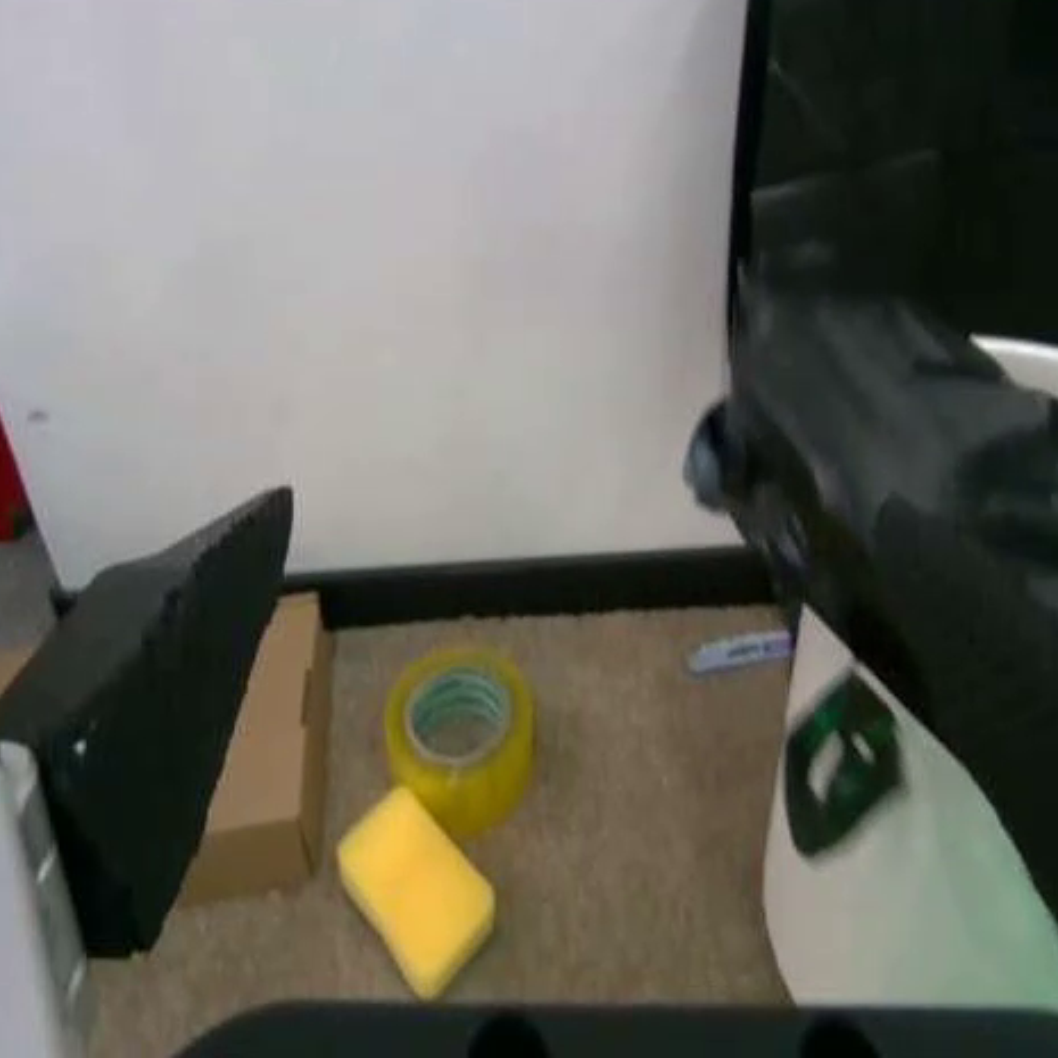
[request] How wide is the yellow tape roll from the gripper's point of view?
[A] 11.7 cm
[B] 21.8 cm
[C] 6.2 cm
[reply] A
